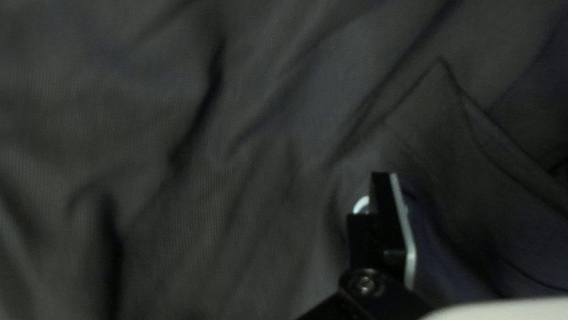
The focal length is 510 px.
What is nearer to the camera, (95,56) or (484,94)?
(95,56)

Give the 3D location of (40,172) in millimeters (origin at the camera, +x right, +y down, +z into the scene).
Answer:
(-79, 4, 174)

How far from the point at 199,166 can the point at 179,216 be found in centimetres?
2.0

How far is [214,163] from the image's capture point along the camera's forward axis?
0.605ft

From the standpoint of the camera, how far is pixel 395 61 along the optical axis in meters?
0.18

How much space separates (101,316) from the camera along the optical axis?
0.19m

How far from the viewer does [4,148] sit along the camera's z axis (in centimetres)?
17.2

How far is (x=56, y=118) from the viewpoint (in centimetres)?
17.0

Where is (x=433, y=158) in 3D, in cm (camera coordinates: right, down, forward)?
(5.8, -0.1, 19.2)

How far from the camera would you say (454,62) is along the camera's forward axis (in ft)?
0.61

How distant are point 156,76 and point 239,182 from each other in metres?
0.05

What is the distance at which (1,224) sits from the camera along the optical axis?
0.577 ft

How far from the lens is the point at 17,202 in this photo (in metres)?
0.18

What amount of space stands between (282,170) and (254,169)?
0.034 ft

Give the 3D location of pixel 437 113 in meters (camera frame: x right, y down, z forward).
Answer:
(0.058, -0.017, 0.188)

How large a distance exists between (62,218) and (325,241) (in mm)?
93

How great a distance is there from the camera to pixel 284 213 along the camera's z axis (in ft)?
0.64

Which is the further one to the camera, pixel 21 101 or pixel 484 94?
pixel 484 94

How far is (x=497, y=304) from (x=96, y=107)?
0.455ft

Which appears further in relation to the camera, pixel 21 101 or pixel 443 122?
pixel 443 122
